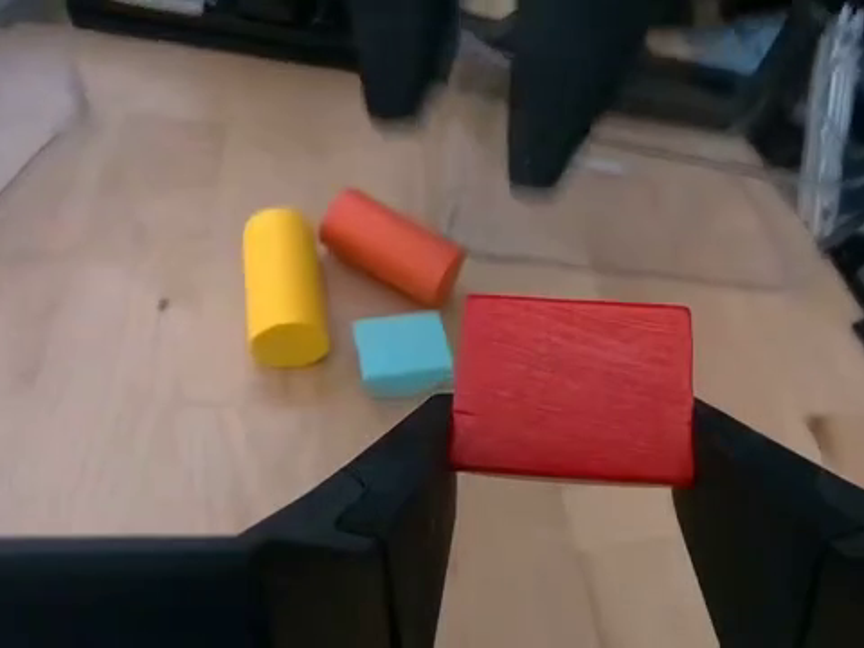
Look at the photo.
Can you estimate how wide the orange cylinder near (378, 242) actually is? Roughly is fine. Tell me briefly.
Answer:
Just about 1 inch.
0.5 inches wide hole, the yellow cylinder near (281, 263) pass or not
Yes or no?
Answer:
No
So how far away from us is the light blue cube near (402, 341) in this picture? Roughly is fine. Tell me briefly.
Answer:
It's 9 inches away.
